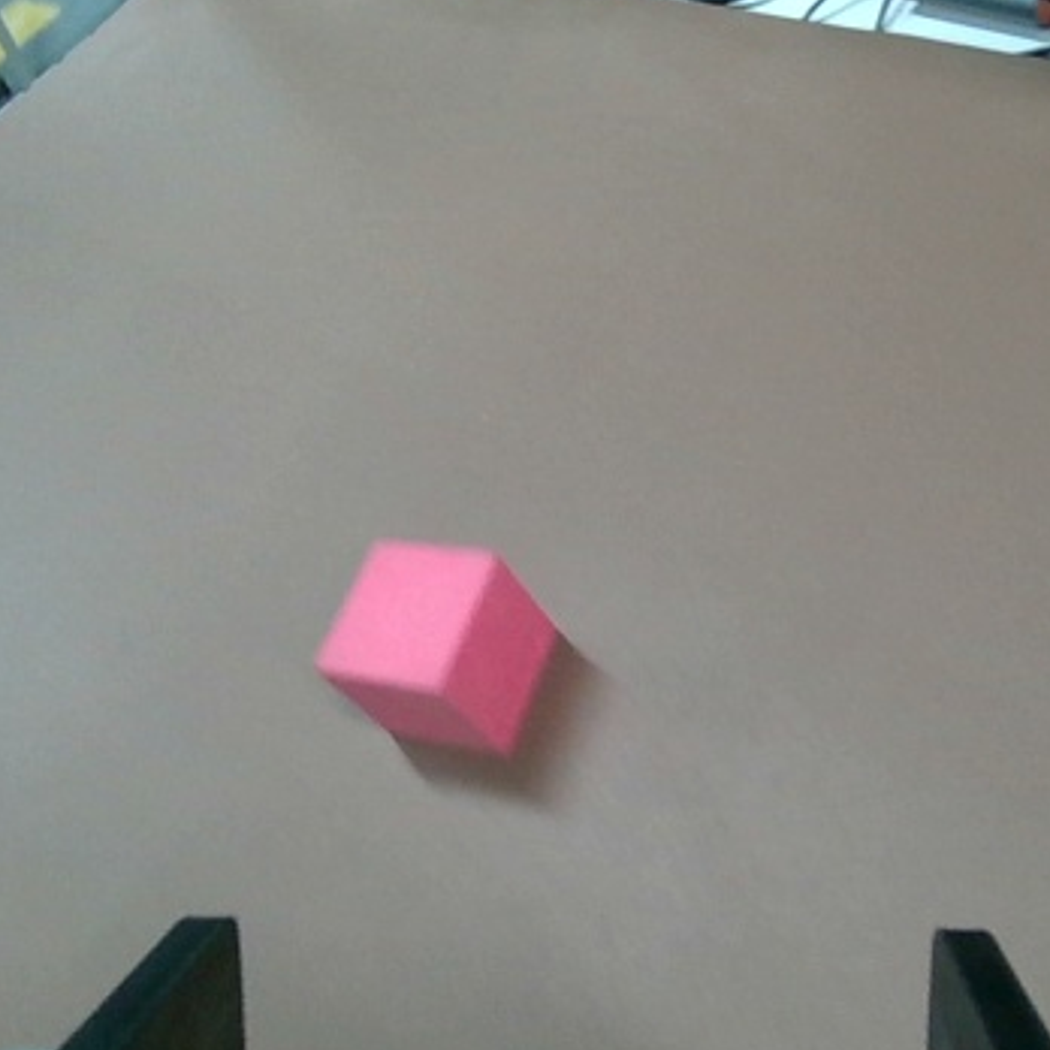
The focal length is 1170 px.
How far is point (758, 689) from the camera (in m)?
0.445
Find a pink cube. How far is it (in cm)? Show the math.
Pixel: (442, 641)
Edges: (341, 607), (540, 679)
Apparent span = sqrt((540 - 341)**2 + (679 - 607)**2) = 212 px
True span ~ 8.3 cm
Distance from the camera = focal length * true span / apparent span = 1170 * 8.3 / 212 = 45.8 cm
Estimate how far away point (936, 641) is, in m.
0.431
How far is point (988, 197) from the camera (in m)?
0.548
